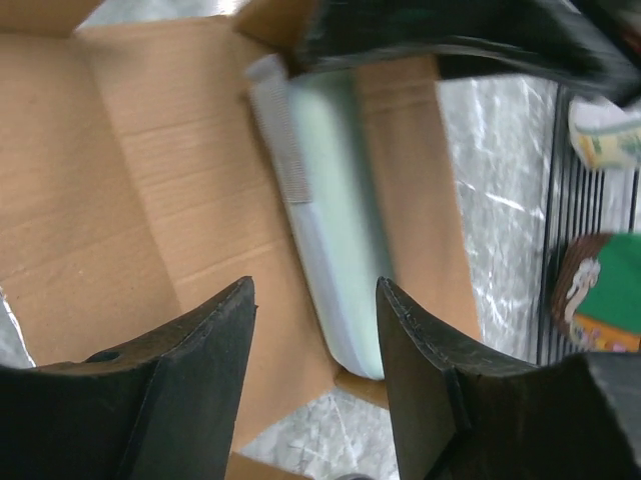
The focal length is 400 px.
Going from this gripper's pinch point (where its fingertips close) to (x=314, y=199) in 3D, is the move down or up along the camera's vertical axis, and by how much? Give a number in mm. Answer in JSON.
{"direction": "up", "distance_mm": 37}

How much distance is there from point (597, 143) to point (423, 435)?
390mm

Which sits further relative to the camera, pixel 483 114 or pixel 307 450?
pixel 483 114

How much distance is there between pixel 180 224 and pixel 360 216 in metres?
0.095

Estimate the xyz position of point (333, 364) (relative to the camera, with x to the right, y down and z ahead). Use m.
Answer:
(0.003, 0.087, 0.268)

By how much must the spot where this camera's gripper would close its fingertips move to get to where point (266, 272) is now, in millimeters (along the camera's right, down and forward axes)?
(-31, 2, 87)

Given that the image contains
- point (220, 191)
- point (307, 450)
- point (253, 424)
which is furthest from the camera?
point (307, 450)

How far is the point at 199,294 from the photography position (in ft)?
0.708

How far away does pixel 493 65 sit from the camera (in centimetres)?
19.3

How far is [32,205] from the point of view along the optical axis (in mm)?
170

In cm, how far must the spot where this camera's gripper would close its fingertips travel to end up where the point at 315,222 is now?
5.4

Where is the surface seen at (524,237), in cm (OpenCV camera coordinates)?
(19.1, 0.0, 38.2)

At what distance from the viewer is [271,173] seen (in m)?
0.232

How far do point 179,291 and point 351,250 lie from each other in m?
0.095

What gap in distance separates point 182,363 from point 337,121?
131 mm

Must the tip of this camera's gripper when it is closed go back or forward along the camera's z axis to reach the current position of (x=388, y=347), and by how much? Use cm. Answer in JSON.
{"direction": "back", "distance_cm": 3.6}

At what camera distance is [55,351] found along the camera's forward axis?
0.178 metres

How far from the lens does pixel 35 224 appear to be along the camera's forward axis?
0.171 metres

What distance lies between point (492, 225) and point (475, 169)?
0.055 meters

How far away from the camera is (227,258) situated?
0.732ft

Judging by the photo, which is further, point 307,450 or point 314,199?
point 307,450

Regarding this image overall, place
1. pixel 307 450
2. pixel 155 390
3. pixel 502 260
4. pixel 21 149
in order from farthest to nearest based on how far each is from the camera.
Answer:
pixel 502 260, pixel 307 450, pixel 21 149, pixel 155 390

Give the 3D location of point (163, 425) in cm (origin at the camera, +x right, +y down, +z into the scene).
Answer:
(-2.9, 3.3, 6.8)

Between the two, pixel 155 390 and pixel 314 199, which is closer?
pixel 155 390

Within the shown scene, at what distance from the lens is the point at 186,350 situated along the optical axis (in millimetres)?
80

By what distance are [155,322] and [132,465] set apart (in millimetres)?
150

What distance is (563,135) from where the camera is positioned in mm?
393
